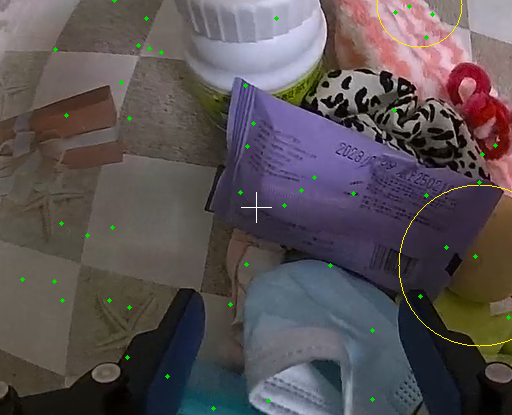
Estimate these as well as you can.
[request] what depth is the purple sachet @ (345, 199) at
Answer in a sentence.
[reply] Seen from the camera, the purple sachet @ (345, 199) lies at a depth of 14.2 centimetres.
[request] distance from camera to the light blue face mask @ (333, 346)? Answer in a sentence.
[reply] The light blue face mask @ (333, 346) sits 9.7 centimetres from the camera.
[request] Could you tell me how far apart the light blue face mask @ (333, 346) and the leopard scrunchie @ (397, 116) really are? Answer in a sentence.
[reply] The estimated distance from the leopard scrunchie @ (397, 116) to the light blue face mask @ (333, 346) is 9.0 centimetres.
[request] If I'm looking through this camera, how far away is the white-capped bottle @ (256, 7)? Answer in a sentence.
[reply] Looking through the camera, the white-capped bottle @ (256, 7) is about 10.2 centimetres away.
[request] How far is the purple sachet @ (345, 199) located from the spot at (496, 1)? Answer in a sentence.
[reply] From the purple sachet @ (345, 199) to the spot at (496, 1) it is 21.1 centimetres.
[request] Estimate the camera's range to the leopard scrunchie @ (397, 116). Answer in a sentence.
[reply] Seen from the camera, the leopard scrunchie @ (397, 116) lies at a depth of 14.0 centimetres.
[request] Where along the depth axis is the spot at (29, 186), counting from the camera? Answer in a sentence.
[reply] The range from the camera to the spot at (29, 186) is 20.2 centimetres.
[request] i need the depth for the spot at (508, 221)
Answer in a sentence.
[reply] The camera sees the spot at (508, 221) at a depth of 14.1 centimetres.
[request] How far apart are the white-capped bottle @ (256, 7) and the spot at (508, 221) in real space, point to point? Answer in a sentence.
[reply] Taking depth into account, the white-capped bottle @ (256, 7) and the spot at (508, 221) are 13.0 centimetres apart.
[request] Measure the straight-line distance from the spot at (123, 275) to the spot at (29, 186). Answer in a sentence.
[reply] The spot at (29, 186) lies at a distance from the spot at (123, 275) of about 8.1 centimetres.
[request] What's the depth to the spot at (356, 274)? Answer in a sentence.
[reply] The camera sees the spot at (356, 274) at a depth of 14.9 centimetres.
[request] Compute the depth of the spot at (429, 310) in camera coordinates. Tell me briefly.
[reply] The spot at (429, 310) is at a depth of 10.1 centimetres.
